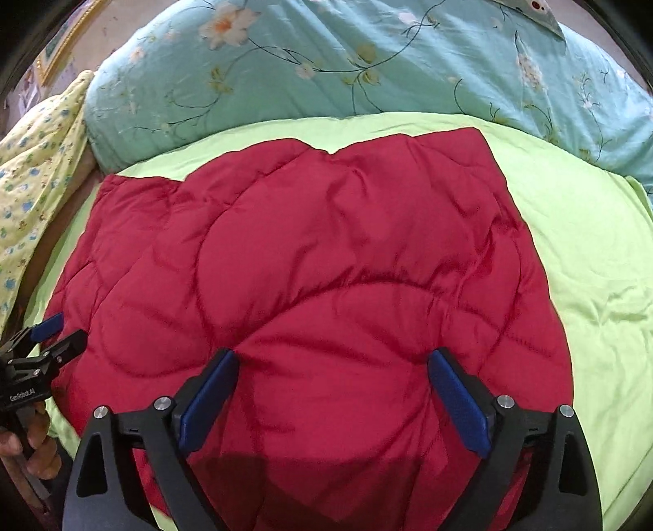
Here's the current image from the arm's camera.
closer to viewer the point at 325,80 vs the point at 129,259 = The point at 129,259.
closer to viewer the point at 145,281 vs the point at 238,95 = The point at 145,281.
closer to viewer the point at 511,119 vs the point at 402,376 = The point at 402,376.
